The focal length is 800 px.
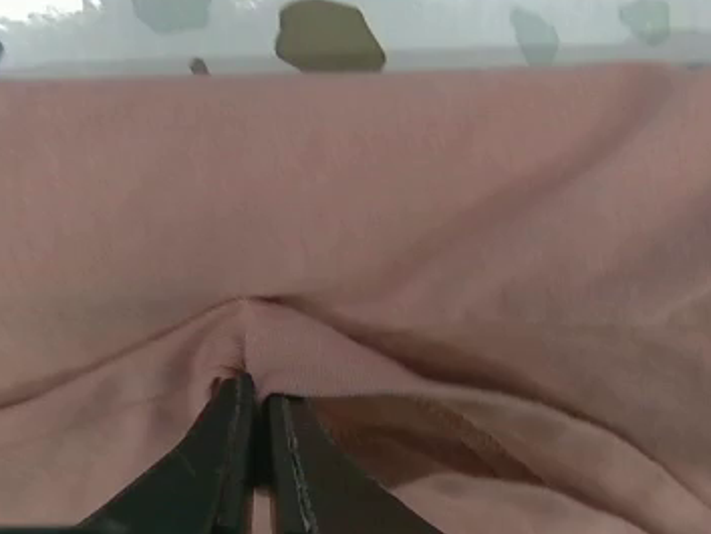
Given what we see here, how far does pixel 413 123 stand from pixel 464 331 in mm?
39

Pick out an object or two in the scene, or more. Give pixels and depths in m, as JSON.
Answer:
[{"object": "pink t-shirt", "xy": [11, 242], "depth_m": 0.141}]

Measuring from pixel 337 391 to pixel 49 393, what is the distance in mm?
60

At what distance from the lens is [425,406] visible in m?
0.154

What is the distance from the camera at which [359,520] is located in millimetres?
81

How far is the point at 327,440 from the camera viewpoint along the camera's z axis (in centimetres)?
11.0

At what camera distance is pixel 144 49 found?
0.494ft

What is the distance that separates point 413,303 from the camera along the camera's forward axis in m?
0.150

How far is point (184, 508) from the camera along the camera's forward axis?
3.26 inches

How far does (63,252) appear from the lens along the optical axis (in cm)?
14.2

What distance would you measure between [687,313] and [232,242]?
0.269ft

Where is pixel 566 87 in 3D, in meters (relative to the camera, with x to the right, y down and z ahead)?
(0.036, -0.031, 0.143)

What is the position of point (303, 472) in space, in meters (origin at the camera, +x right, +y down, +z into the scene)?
(-0.006, 0.025, 0.096)

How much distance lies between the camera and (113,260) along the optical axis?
0.471ft

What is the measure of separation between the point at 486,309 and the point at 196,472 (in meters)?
0.072
